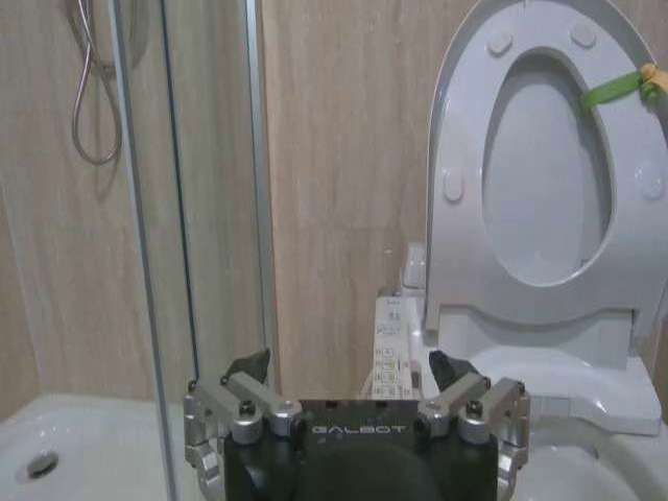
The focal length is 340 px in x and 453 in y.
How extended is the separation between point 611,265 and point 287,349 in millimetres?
828

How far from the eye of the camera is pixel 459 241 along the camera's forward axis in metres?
0.59

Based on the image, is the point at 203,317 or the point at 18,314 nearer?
the point at 203,317

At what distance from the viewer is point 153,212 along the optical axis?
23.90 inches

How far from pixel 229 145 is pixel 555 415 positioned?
0.83 m

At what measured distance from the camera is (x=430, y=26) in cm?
88.1

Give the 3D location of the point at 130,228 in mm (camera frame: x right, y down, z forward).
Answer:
(-620, -56, 1030)

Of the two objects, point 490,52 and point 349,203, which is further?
point 349,203

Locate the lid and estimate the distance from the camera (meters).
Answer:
[543,189], 0.626 meters

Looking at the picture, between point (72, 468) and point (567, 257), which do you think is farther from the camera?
point (72, 468)

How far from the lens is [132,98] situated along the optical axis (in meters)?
0.61

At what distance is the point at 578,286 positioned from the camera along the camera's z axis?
57.4cm

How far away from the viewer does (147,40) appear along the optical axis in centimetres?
63.0

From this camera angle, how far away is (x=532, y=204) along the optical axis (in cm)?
63.0

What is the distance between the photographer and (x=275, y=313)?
1.06 metres

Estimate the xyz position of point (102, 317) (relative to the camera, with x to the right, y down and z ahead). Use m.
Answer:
(-0.773, 0.163, 1.127)

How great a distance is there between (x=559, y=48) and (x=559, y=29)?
26mm

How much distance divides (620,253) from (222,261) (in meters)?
0.79
